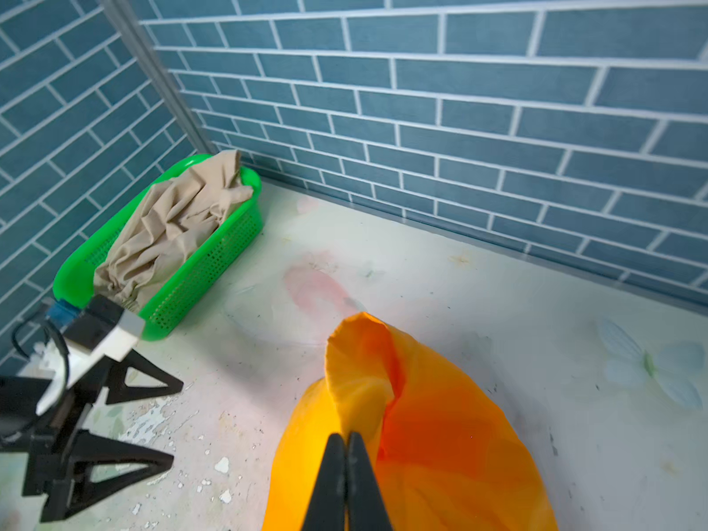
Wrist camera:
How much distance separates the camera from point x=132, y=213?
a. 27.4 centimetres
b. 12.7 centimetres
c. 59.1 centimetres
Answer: c.
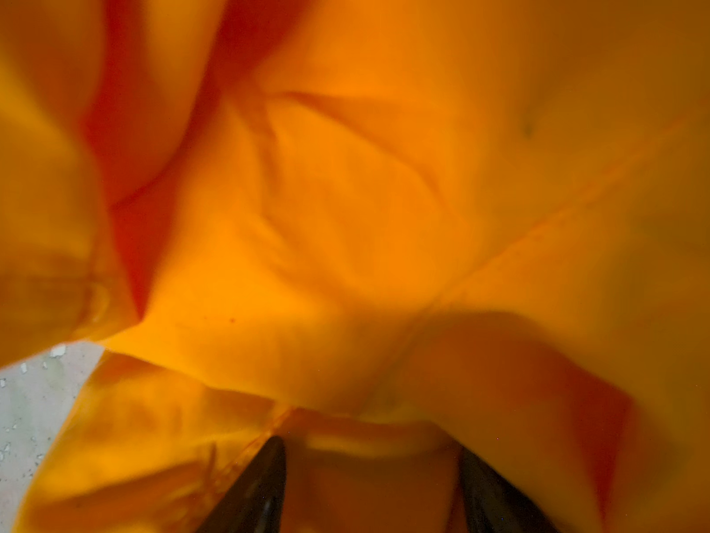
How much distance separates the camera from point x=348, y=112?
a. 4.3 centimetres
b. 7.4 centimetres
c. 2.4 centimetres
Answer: b.
